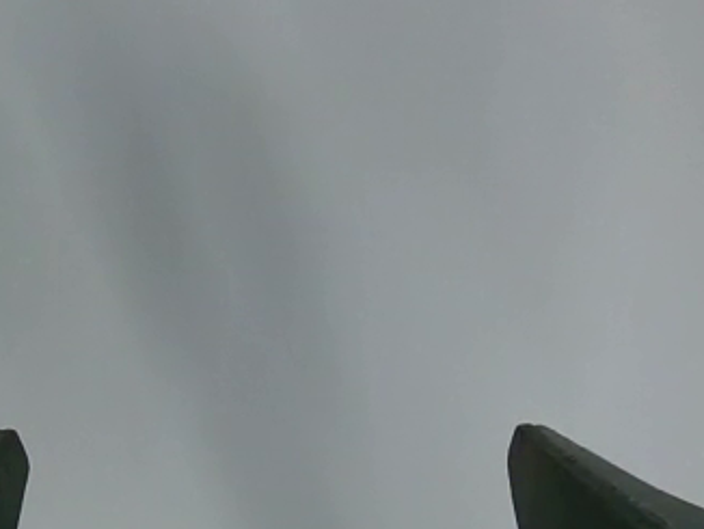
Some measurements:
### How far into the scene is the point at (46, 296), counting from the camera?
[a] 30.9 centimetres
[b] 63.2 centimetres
[a]

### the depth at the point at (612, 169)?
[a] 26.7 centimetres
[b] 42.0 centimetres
[a]

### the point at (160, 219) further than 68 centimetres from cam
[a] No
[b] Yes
[a]

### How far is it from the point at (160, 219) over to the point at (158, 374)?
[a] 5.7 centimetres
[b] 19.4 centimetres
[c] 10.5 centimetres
[a]

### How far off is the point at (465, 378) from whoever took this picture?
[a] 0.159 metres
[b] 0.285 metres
[b]

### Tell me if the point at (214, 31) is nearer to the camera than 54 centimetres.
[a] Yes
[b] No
[a]

